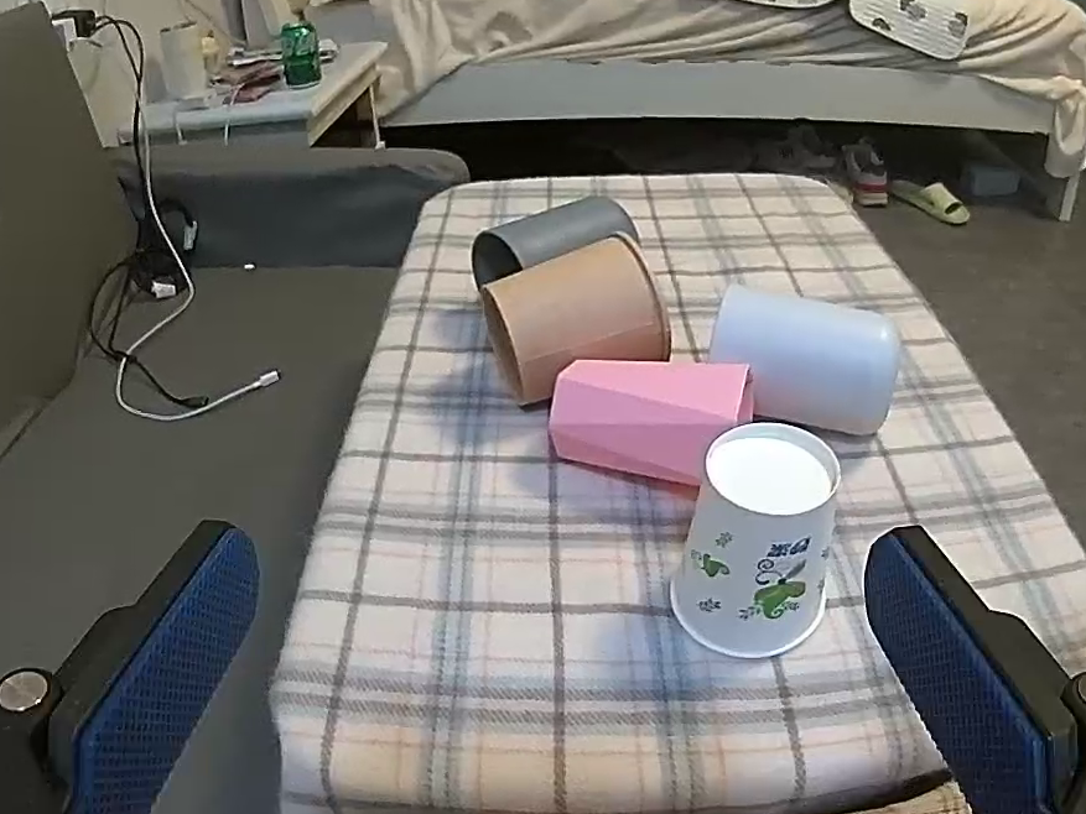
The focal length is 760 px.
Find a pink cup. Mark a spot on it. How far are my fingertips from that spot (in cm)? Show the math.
Where the fingertips would meet: pixel (556, 515), depth ≈ 13.1 cm
Pink cup: pixel (650, 419), depth ≈ 36.0 cm
Forward = object depth − fingertip depth = 36.0 − 13.1 = 22.9 cm
Right of the fingertips ≈ 4.5 cm
Down from the fingertips ≈ 1.5 cm
Total distance = √(forward² + right² + down²) = √(22.9² + 4.5² + 1.5²) = 23.4 cm
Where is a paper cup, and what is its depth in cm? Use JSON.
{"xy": [755, 543], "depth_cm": 27.0}
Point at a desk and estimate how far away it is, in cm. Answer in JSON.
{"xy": [539, 658], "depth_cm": 30.2}
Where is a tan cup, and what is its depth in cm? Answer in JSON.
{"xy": [576, 312], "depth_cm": 41.6}
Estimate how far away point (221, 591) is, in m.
0.093
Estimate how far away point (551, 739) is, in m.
0.269
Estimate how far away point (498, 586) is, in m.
0.336
